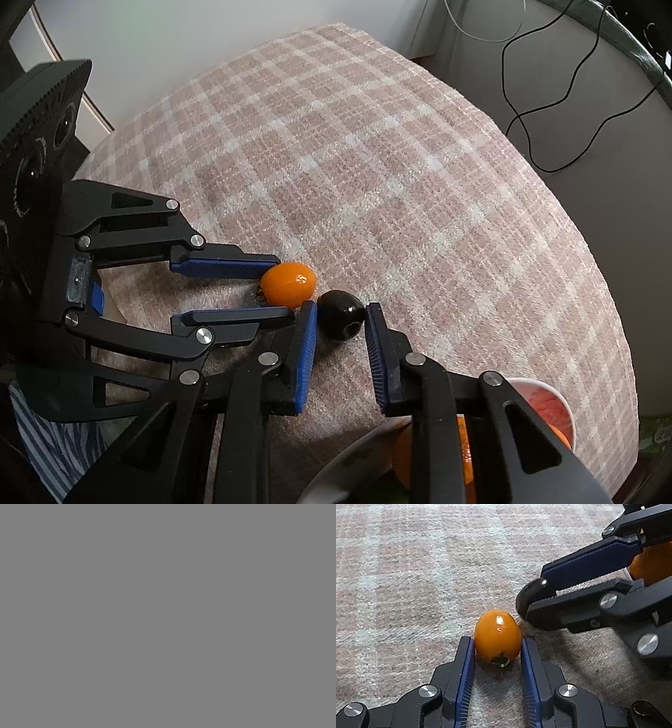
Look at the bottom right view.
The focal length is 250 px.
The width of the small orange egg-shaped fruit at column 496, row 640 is 2.3 cm.
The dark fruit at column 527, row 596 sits 13.3 cm from the camera.
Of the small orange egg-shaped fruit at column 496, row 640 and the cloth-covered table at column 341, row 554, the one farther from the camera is the cloth-covered table.
